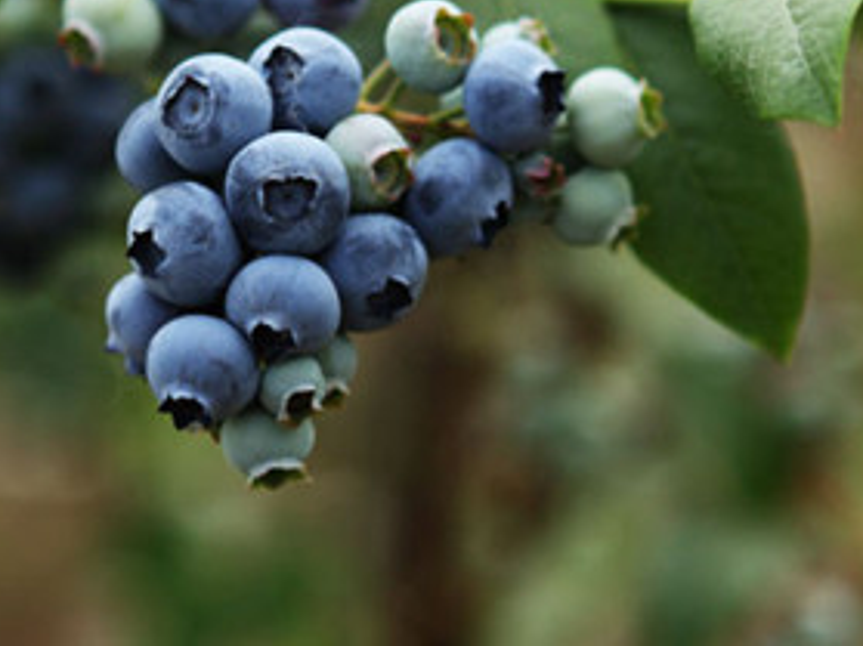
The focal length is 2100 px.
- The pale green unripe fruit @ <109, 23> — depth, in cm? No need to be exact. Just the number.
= 26
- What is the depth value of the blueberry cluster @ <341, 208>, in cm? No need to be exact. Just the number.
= 23
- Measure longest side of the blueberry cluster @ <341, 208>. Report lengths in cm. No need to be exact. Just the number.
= 6
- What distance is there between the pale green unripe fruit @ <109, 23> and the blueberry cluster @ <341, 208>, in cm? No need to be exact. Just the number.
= 5
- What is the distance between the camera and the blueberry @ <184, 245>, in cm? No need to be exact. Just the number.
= 23
